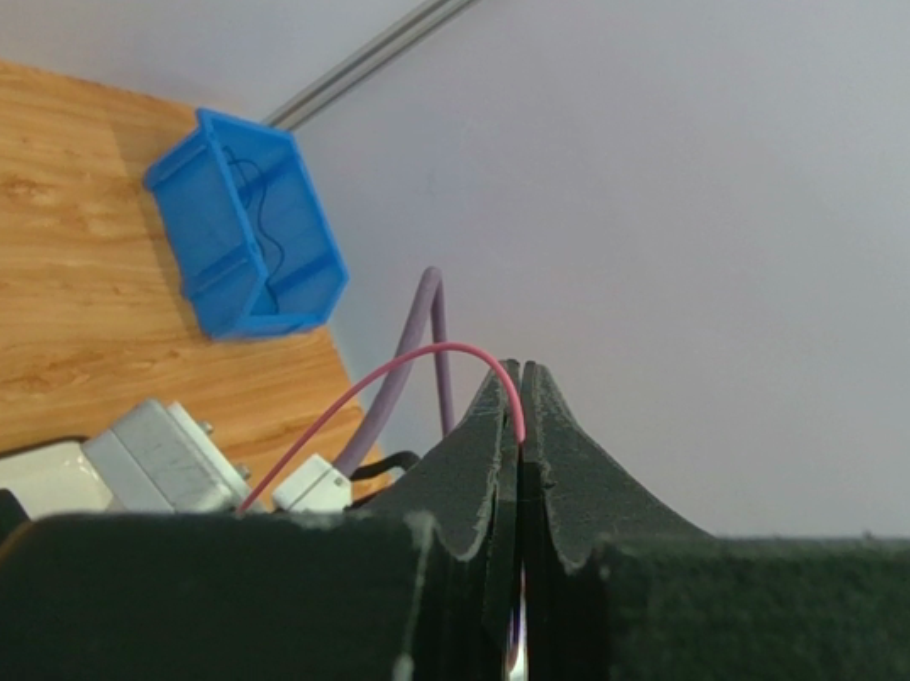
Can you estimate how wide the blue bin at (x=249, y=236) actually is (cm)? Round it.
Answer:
18 cm, roughly.
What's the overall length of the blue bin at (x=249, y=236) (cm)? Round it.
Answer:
That's around 26 cm.
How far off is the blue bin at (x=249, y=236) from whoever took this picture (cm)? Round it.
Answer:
The blue bin at (x=249, y=236) sits about 76 cm away.
